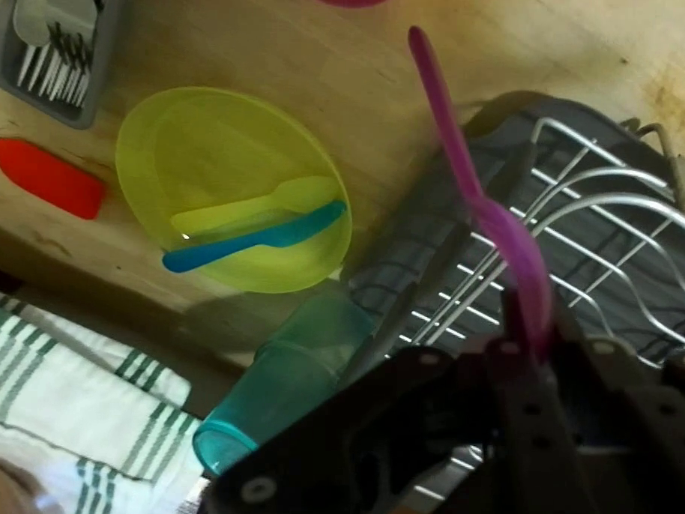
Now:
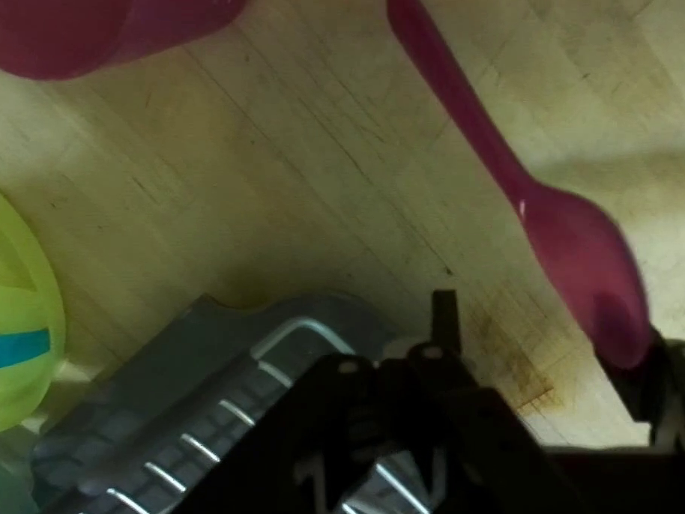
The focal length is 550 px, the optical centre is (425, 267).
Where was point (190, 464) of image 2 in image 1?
[471, 252]
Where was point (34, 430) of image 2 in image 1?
[336, 278]
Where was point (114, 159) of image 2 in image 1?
[357, 59]
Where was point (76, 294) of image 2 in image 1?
[347, 169]
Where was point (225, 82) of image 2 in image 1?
out of view
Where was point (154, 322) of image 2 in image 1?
[406, 173]
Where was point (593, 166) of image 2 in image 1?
out of view
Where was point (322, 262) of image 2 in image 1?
[523, 87]
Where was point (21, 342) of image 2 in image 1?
[321, 214]
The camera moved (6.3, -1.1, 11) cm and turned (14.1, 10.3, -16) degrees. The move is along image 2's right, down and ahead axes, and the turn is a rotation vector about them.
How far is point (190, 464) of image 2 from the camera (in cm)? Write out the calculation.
Match in image 1: (471, 252)
Lens distortion: small
Corrected for the turn = (471, 252) rotated by (-14.1, -10.3, 16) degrees = (356, 388)
Shift in x = 356 - 190 = 166 px
Pixels from centre = 356 - 425 = -69 px
Depth = (focal length · move right - pixels from centre · move ahead) / shift = (550 · 6.3 - (-69) · 11) / 166 = (3465 - (-759)) / 166 = 4224 / 166 = 25.4 cm
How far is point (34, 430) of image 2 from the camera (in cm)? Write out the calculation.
Match in image 1: (336, 278)
Lens distortion: small
Corrected for the turn = (336, 278) rotated by (-14.1, -10.3, 16) degrees = (207, 377)
Shift in x = 207 - 34 = 173 px
Pixels from centre = 207 - 425 = -218 px
Depth = (focal length · move right - pixels from centre · move ahead) / shift = (550 · 6.3 - (-218) · 11) / 173 = (3465 - (-2398)) / 173 = 5863 / 173 = 33.9 cm
